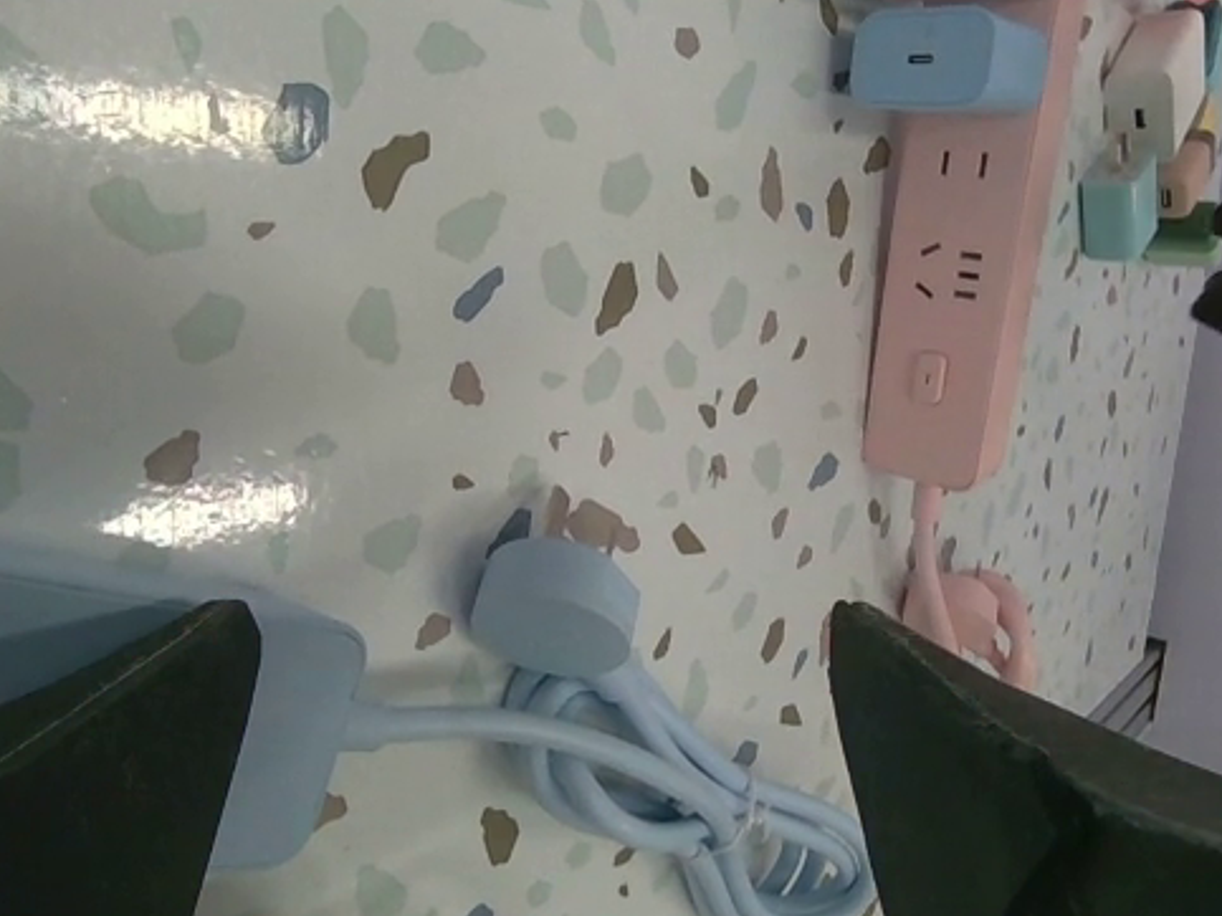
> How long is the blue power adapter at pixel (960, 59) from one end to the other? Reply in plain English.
About 2.2 inches.
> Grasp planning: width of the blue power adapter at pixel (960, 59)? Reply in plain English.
Approximately 1.1 inches.
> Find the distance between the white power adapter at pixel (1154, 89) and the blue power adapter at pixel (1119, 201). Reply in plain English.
It's about 2.3 inches.
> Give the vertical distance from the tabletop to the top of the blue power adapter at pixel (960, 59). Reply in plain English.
It reaches 2.1 inches.
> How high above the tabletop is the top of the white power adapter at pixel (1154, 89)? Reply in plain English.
It reaches 1.2 inches.
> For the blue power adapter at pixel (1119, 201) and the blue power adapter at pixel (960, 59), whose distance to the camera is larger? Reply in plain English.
The blue power adapter at pixel (1119, 201) lies farther out.
